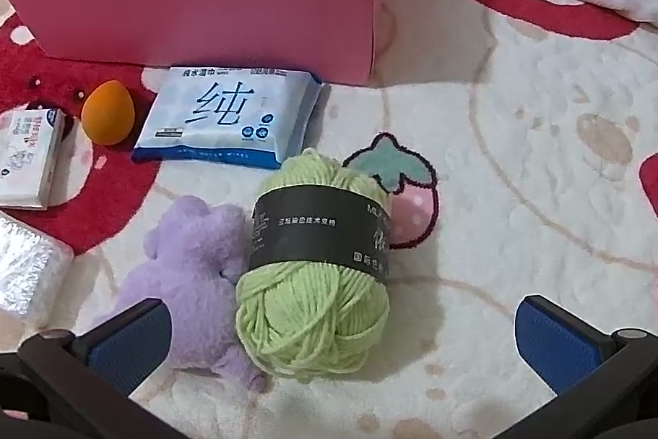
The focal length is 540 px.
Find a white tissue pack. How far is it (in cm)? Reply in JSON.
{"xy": [27, 159], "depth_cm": 34.0}
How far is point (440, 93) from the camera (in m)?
0.37
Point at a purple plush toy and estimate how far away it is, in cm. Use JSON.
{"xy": [203, 259], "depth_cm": 28.2}
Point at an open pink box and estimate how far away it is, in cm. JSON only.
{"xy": [199, 20], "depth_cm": 33.9}
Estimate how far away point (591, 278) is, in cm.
30.1
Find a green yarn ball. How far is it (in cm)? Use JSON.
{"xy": [314, 272], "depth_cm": 25.3}
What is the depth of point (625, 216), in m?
0.32
